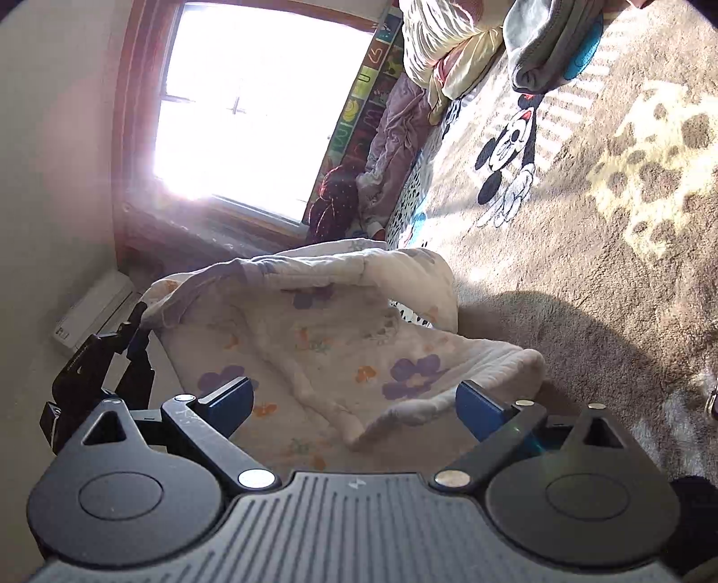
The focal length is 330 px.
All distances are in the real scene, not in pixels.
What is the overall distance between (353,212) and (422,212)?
715mm

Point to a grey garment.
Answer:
(547, 40)

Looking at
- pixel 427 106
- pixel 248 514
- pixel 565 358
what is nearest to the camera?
pixel 248 514

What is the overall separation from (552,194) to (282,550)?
37.2 centimetres

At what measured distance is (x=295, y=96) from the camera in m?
1.608

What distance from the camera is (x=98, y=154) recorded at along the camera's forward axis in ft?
5.386

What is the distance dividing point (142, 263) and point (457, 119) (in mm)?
2759

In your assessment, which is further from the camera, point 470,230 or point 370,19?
point 370,19

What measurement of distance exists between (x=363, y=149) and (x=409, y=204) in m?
0.797

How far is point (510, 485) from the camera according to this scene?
0.052 m

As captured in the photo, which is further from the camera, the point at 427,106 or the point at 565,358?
the point at 427,106

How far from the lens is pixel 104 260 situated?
7.254 ft

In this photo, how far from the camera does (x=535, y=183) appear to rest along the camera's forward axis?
340 millimetres

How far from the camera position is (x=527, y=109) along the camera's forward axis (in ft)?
1.289

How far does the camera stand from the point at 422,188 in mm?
972

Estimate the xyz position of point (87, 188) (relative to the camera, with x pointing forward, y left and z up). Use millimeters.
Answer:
(1688, 1883, 810)

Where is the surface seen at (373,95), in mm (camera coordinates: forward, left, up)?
(1517, -98, 1095)

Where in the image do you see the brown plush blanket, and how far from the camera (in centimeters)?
(583, 278), 22.0 centimeters

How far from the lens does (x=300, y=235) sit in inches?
86.90
